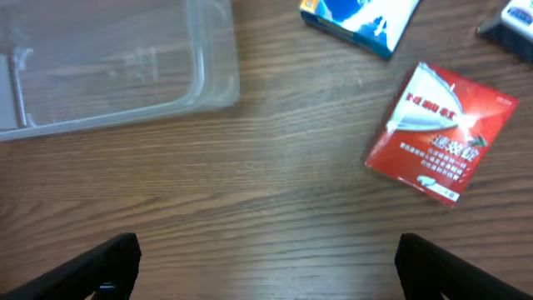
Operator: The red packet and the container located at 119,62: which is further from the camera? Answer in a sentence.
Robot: It's the container.
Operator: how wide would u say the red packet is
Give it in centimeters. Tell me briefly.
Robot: Probably around 6.9 centimetres.
